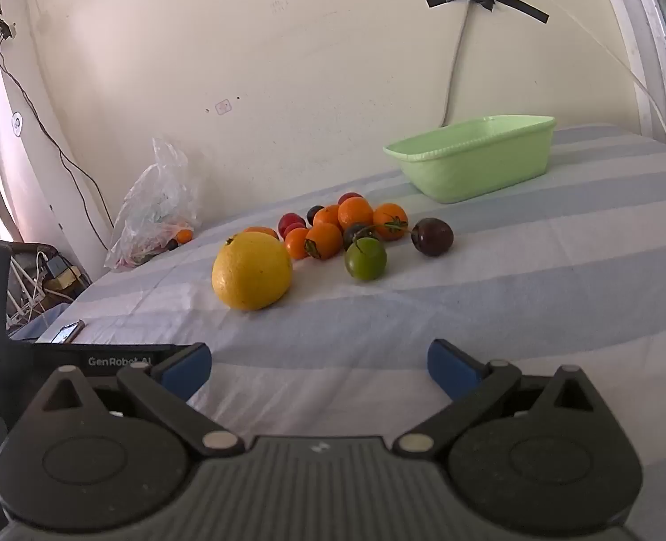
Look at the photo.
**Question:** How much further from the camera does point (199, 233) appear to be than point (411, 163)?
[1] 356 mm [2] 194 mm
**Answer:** [1]

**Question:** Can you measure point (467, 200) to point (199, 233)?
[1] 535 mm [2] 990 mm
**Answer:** [1]

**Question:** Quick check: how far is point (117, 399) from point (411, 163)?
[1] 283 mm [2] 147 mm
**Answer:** [1]

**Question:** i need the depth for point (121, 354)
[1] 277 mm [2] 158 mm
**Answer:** [2]

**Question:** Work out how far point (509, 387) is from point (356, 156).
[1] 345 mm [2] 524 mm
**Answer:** [2]

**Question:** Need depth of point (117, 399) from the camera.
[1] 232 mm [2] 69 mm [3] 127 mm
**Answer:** [2]

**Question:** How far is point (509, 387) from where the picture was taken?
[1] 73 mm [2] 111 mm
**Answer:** [1]

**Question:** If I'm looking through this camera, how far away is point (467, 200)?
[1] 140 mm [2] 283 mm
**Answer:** [2]

